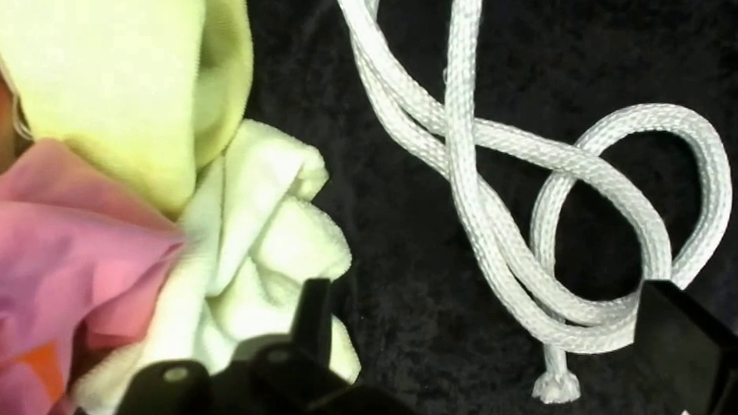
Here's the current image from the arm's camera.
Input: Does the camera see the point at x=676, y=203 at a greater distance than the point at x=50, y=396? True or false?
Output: true
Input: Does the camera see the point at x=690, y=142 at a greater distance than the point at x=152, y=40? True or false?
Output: true
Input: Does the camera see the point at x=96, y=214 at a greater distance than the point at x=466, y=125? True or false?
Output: false
